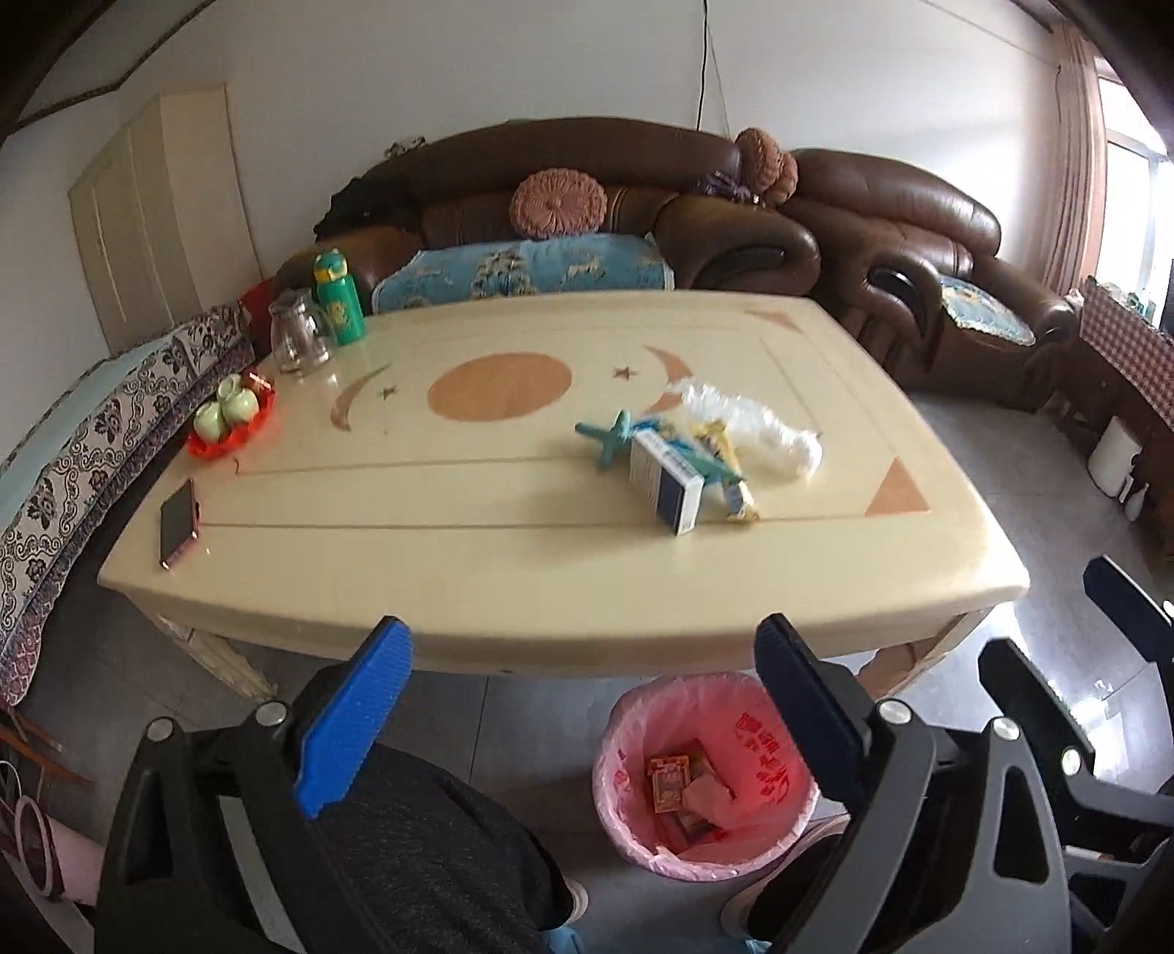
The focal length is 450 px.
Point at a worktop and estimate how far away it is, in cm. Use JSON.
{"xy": [478, 573], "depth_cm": 39.1}
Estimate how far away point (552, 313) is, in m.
0.816
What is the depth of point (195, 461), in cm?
56.4
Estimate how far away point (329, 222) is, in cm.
136.8
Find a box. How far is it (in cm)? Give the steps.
Position in the image: (664, 483)
Endpoints: (631, 446), (697, 516)
Size in pixels = √((697 - 631)² + (516 - 446)²) = 96 px
Actual size ≈ 9.1 cm
Distance = focal length × actual size / size in pixels = 450 × 9.1 / 96 = 42.7 cm
